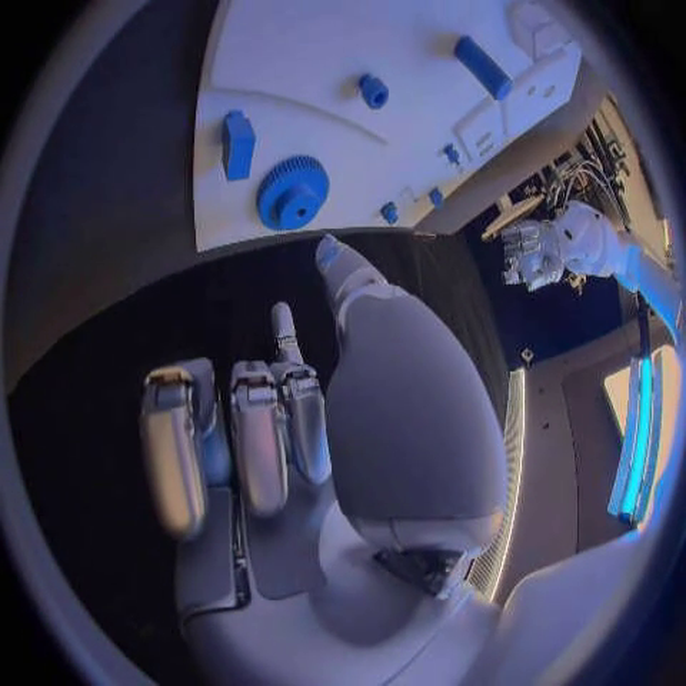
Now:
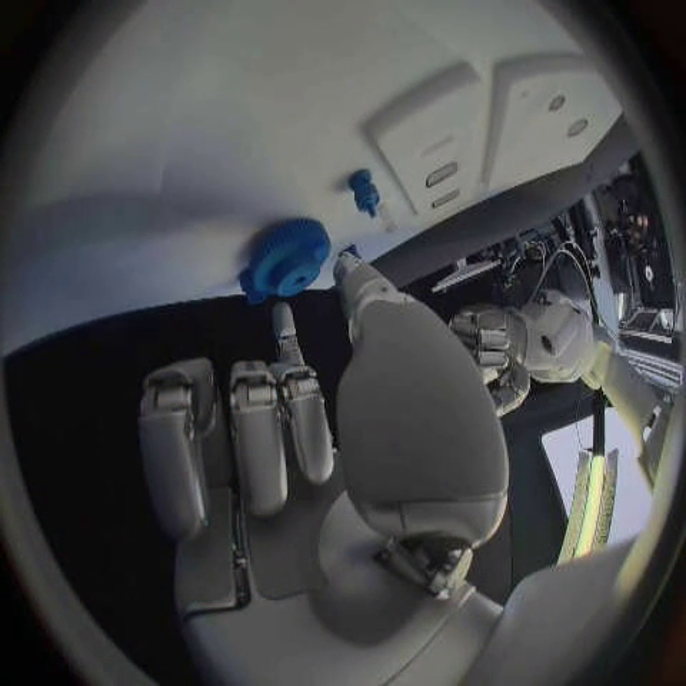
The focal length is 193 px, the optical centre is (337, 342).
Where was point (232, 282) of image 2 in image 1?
[375, 213]
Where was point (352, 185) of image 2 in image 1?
[446, 151]
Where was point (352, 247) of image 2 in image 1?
[437, 188]
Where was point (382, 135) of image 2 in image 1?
[461, 131]
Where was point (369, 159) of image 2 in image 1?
[453, 139]
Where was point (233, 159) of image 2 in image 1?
[414, 142]
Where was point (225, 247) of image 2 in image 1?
[387, 185]
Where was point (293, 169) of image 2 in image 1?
[428, 146]
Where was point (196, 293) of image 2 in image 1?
[356, 220]
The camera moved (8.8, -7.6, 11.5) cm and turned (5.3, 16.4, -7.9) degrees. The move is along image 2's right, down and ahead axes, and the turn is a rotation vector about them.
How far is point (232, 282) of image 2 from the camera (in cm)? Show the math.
Same point in image 1: (375, 213)
Lens distortion: too large to triangulate
Depth: about 14.7 cm
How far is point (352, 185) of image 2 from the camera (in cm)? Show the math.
Same point in image 1: (446, 151)
Lens distortion: too large to triangulate
Depth: about 9.3 cm
